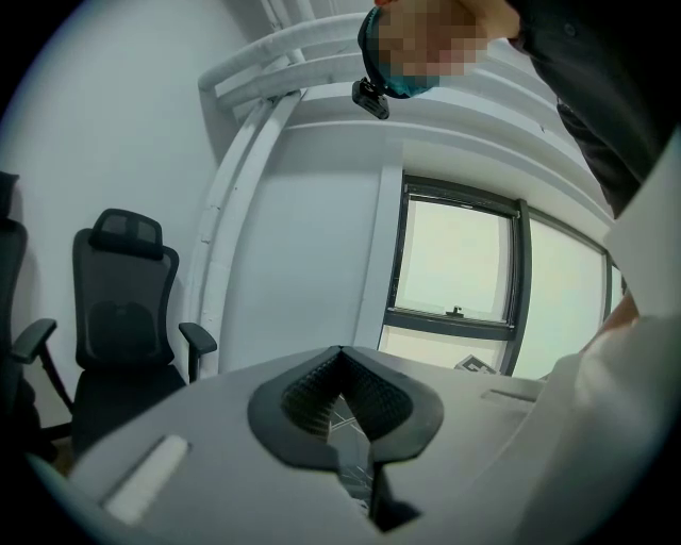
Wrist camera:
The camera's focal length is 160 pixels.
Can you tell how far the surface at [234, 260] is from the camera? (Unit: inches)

32

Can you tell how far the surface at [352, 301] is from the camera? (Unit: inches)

25

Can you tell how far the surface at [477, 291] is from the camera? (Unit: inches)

33

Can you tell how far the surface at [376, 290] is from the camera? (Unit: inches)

24

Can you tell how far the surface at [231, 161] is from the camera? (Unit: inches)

24

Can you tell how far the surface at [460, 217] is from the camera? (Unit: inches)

35

